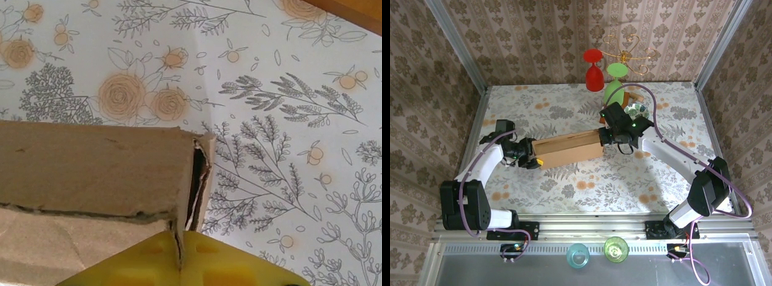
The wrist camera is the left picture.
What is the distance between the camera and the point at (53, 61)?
281 millimetres

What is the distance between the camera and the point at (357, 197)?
248 millimetres

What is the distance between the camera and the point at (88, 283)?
66 millimetres

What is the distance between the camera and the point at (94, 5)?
280 millimetres

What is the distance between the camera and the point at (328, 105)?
255 millimetres

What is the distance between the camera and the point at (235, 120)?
261 millimetres

